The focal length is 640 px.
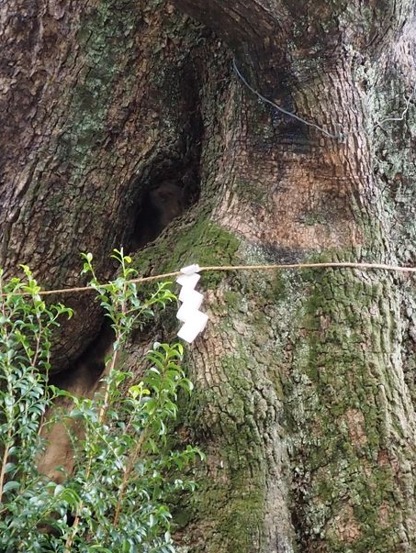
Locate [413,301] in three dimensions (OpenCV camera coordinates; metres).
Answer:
(0.81, 0.10, 2.53)

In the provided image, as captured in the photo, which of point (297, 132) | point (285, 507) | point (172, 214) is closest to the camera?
point (285, 507)

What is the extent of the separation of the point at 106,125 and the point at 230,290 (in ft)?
2.84

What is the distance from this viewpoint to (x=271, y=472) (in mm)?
1981

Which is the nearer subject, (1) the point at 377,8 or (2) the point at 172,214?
(1) the point at 377,8

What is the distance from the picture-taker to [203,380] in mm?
2043

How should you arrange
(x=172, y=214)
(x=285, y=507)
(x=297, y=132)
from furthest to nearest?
(x=172, y=214), (x=297, y=132), (x=285, y=507)

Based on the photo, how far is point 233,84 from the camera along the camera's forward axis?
8.09ft

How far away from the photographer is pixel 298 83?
2.23 meters

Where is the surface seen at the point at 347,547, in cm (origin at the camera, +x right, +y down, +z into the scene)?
(42, 80, 197)

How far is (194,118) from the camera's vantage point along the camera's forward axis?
2.70 metres

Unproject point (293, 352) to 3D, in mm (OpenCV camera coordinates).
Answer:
(292, 259, 2219)

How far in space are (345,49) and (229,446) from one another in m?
1.42

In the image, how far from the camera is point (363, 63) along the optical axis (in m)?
2.34

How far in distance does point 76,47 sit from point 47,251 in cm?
82

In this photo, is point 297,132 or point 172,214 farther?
point 172,214

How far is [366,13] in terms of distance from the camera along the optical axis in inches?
87.0

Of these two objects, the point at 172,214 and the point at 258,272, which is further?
the point at 172,214

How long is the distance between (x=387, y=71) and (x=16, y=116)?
1.64m

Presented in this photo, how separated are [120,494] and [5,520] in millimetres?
272

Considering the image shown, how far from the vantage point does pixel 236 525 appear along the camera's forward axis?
1890 millimetres

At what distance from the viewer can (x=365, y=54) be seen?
2332 mm

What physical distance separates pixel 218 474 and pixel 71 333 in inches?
35.2
